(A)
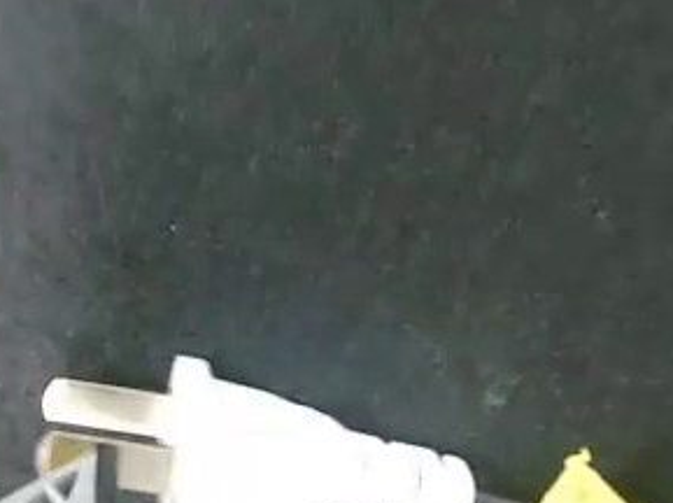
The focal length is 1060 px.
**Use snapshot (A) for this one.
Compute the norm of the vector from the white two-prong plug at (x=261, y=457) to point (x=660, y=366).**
about 5.2 cm

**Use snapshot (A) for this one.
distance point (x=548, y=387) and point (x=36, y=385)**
about 6.5 cm

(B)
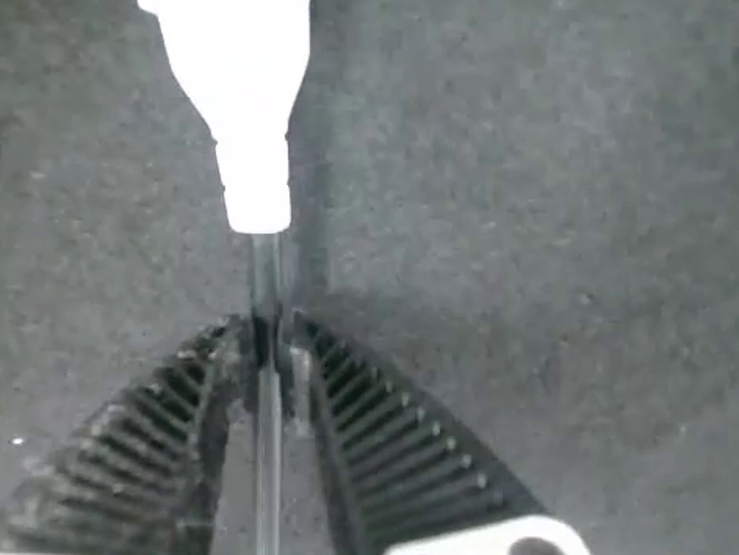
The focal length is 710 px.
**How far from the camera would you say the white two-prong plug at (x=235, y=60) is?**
about 9.5 cm

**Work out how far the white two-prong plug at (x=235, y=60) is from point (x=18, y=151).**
about 4.4 cm

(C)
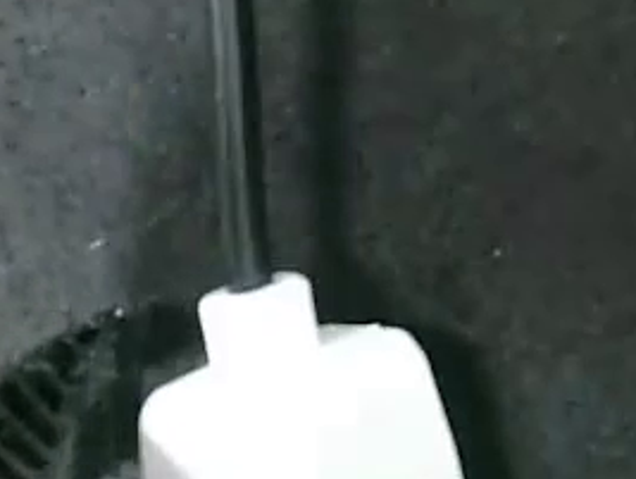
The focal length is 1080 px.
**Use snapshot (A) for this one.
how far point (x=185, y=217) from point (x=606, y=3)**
about 5.5 cm

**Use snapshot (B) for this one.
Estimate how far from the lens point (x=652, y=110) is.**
about 11.9 cm

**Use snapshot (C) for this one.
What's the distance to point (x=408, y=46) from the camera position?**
about 10.5 cm

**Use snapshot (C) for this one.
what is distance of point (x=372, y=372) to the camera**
about 10.6 cm

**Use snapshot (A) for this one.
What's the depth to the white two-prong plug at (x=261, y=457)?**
about 13.2 cm

